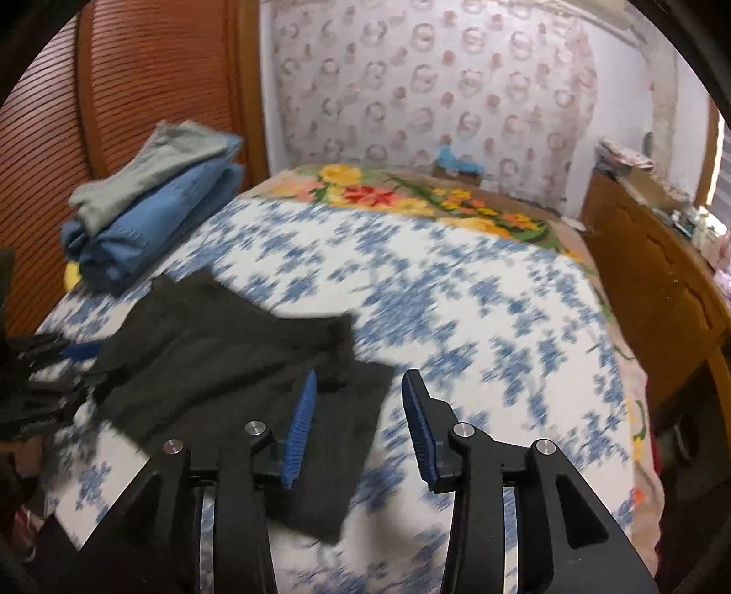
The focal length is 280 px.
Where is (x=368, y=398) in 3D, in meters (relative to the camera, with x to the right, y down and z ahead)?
(0.007, 0.058, 0.167)

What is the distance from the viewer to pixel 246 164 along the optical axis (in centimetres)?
117.6

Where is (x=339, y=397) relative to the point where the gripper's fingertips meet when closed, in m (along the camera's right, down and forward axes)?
(-0.012, 0.020, 0.033)

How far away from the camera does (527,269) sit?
27.6 centimetres

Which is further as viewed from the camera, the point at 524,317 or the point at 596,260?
the point at 596,260

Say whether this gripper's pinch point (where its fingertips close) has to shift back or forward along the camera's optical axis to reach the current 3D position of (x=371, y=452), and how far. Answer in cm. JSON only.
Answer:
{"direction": "forward", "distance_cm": 1.9}

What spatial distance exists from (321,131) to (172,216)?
1.958m

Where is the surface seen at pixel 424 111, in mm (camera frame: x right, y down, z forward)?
(443, -1283, 1529)

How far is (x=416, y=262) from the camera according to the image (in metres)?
0.281

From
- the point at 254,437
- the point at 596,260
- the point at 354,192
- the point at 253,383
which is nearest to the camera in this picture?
the point at 254,437

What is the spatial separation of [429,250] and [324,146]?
6.585 ft

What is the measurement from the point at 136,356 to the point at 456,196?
1239 mm

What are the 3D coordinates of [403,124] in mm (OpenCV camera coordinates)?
(314, -1229, 1641)

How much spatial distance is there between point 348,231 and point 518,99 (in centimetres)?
183.7

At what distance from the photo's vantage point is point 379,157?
6.114ft

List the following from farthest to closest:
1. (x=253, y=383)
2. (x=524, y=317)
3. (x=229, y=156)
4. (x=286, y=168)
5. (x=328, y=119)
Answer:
(x=286, y=168), (x=328, y=119), (x=229, y=156), (x=524, y=317), (x=253, y=383)

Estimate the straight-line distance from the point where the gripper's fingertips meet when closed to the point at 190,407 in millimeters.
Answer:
109

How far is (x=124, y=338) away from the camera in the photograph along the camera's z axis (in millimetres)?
157

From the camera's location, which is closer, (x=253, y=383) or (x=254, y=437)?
(x=254, y=437)

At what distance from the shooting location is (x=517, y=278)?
264 mm

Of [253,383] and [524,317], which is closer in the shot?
[253,383]

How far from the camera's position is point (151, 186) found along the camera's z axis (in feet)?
0.816

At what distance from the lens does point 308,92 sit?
1629 mm

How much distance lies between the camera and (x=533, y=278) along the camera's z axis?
26.6cm

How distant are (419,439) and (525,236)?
1.051 meters

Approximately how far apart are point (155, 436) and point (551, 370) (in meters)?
0.287

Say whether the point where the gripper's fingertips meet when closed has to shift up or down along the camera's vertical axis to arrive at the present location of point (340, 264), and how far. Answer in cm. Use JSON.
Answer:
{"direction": "up", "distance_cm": 7.5}
